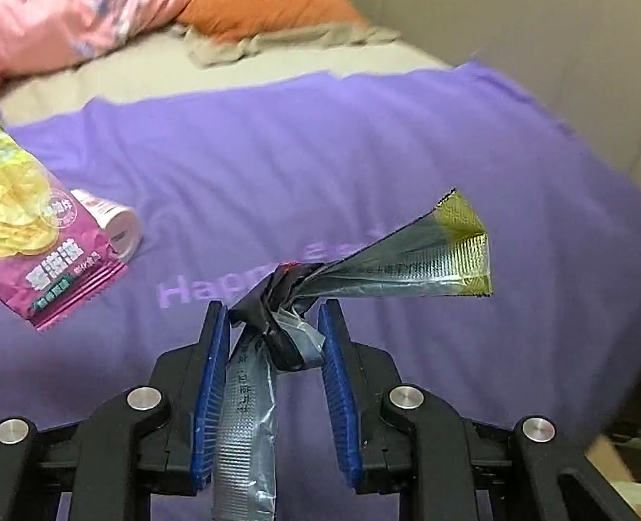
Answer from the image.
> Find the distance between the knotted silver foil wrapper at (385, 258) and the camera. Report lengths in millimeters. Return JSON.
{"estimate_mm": 134}
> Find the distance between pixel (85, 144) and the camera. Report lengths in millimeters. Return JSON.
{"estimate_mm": 462}
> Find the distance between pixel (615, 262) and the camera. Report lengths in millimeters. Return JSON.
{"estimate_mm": 394}
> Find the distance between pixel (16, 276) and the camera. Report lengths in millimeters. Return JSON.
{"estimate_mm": 158}
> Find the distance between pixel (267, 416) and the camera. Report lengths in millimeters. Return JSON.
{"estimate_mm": 112}
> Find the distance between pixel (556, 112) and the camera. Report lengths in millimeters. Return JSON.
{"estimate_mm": 673}
